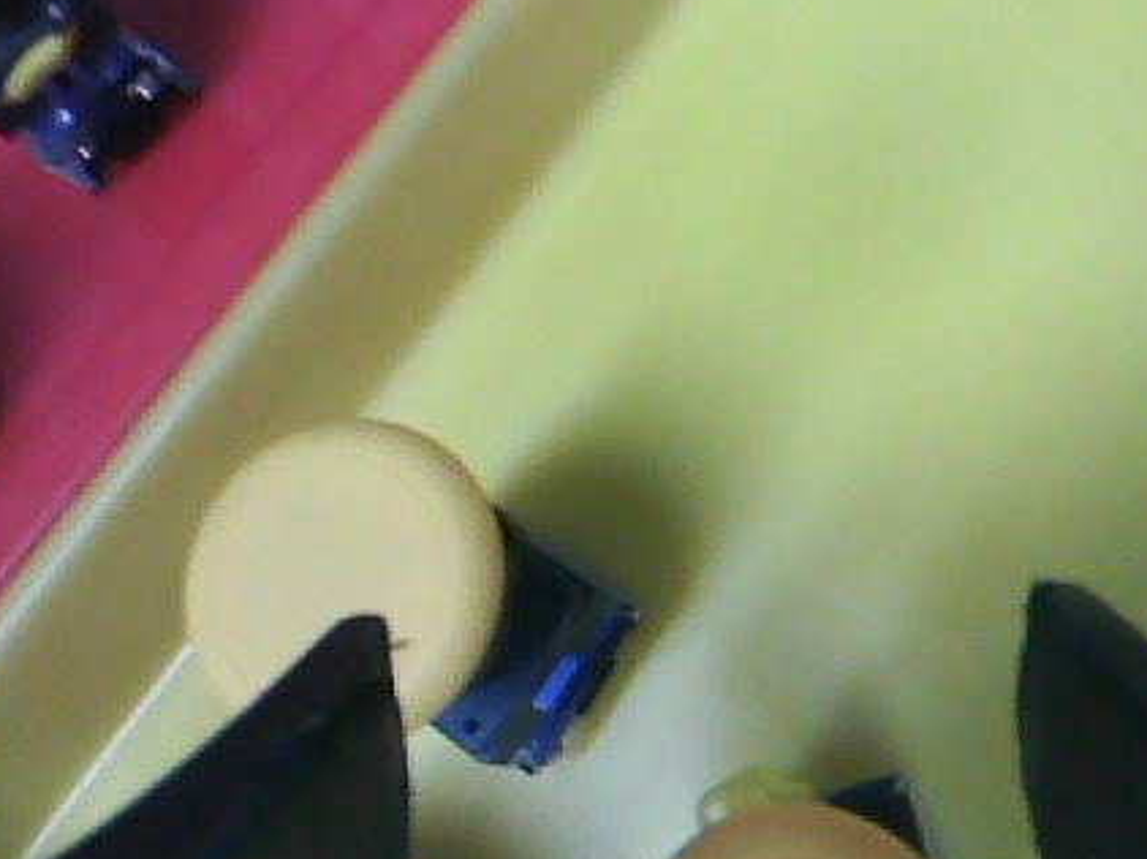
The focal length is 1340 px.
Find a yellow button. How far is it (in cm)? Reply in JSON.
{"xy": [357, 517], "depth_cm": 15.6}
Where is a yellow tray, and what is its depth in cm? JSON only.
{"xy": [996, 153], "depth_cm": 23.5}
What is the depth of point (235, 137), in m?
0.262
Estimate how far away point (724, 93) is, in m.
0.248
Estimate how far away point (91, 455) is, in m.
0.220
